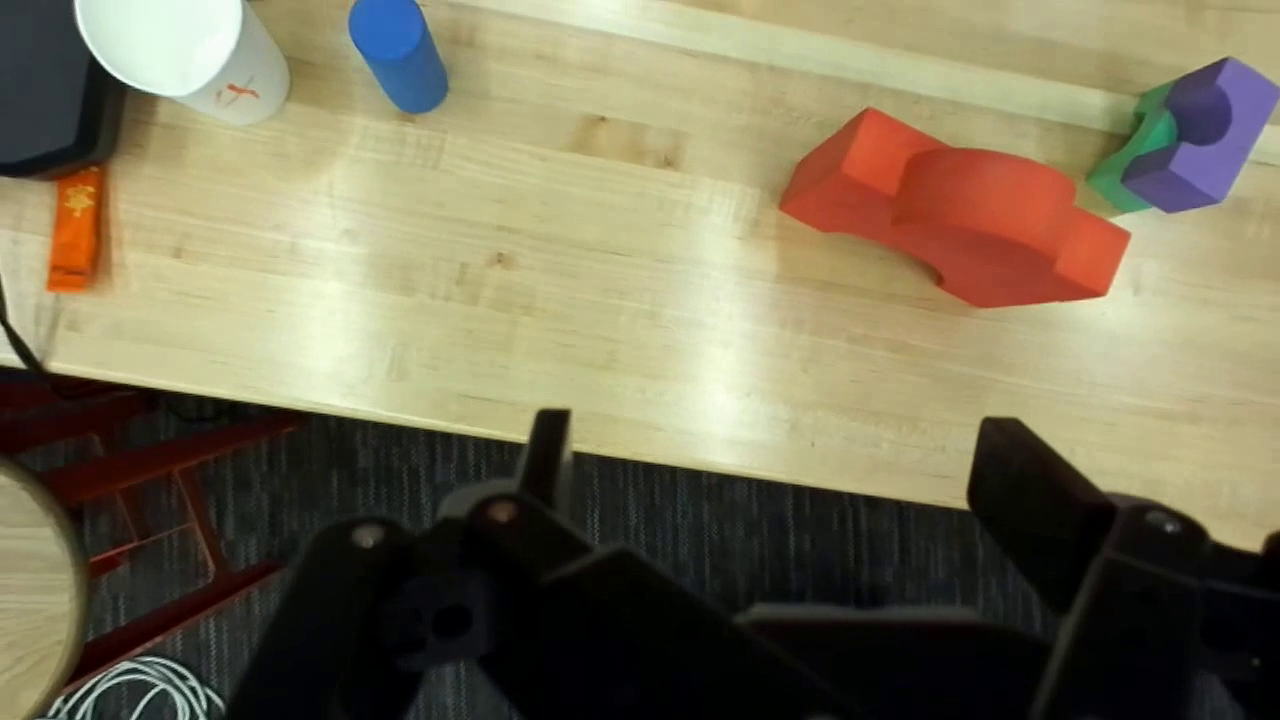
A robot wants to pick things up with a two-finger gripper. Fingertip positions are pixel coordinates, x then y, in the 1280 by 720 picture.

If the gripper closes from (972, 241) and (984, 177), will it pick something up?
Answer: No

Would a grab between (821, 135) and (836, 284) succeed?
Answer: No

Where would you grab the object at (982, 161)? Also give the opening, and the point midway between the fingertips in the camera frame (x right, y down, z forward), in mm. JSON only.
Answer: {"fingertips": [[1001, 126], [1002, 310]], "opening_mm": 88, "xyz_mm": [174, -68, 353]}

